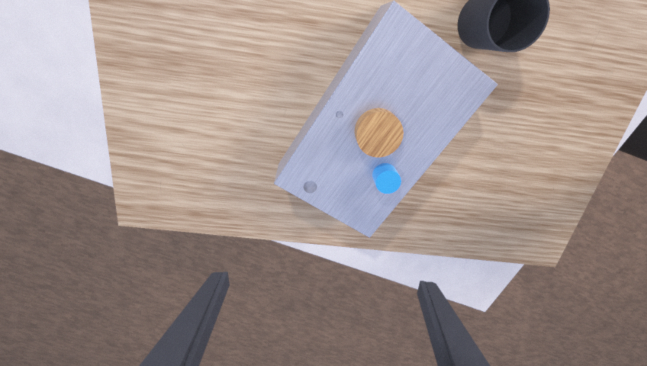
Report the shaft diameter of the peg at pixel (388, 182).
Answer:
2.3 centimeters.
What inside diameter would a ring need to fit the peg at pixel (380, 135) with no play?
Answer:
4.1 centimeters.
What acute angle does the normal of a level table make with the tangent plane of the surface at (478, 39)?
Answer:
0°.
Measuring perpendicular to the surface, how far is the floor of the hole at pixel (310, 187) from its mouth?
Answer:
0.8 centimeters.
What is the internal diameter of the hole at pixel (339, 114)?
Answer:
0.7 centimeters.
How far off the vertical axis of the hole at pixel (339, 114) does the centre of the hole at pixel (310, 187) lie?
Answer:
7.5 centimeters.
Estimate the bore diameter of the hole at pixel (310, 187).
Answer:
1.3 centimeters.
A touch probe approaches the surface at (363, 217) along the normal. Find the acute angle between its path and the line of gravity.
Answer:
0°.
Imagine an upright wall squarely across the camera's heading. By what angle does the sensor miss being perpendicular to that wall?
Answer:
24°.
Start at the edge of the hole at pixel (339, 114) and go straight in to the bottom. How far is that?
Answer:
0.4 centimeters.
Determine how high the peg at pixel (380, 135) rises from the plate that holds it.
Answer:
1.5 centimeters.
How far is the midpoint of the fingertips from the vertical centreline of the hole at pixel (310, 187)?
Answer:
3.6 centimeters.
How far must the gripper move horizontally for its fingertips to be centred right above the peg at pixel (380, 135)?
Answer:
5.8 centimeters.
